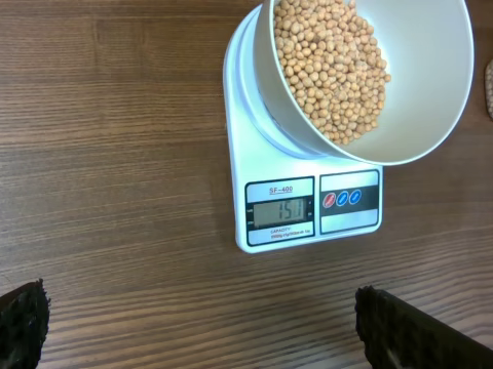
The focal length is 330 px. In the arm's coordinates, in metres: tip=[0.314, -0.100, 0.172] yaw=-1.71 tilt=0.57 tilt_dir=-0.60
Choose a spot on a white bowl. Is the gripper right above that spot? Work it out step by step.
White bowl: at (422, 29)
Going straight down, the gripper lands at: (147, 236)
Offset right in the picture: about 0.206 m
Offset up in the picture: about 0.169 m
Picture right, in the arm's axes = (cos(yaw), sin(yaw)) = (cos(-1.71), sin(-1.71)) = (-0.139, -0.990)
Picture up, in the arm's axes = (-sin(yaw), cos(yaw)) = (0.990, -0.139)
Move = offset right * picture right + offset up * picture up = 0.206 * (-0.139, -0.990) + 0.169 * (0.990, -0.139) = (0.139, -0.227) m
Target = tip + move = (0.314, -0.100) + (0.139, -0.227) = (0.453, -0.327) m
Distance to move = sqrt(0.139^2 + (-0.227)^2) = 0.266 m
Lined up (within 0.02 m)? 0.266 >= 0.02, so no
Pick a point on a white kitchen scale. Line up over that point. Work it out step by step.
White kitchen scale: at (306, 193)
Going straight down, the gripper lands at: (147, 236)
Offset right in the picture: about 0.135 m
Offset up in the picture: about 0.037 m
Picture right, in the arm's axes = (cos(yaw), sin(yaw)) = (cos(-1.71), sin(-1.71)) = (-0.139, -0.990)
Picture up, in the arm's axes = (-sin(yaw), cos(yaw)) = (0.990, -0.139)
Move = offset right * picture right + offset up * picture up = 0.135 * (-0.139, -0.990) + 0.037 * (0.990, -0.139) = (0.018, -0.139) m
Target = tip + move = (0.314, -0.100) + (0.018, -0.139) = (0.332, -0.239) m
Distance to move = sqrt(0.018^2 + (-0.139)^2) = 0.140 m
Already lined up (within 0.02 m)? 0.140 >= 0.02, so no
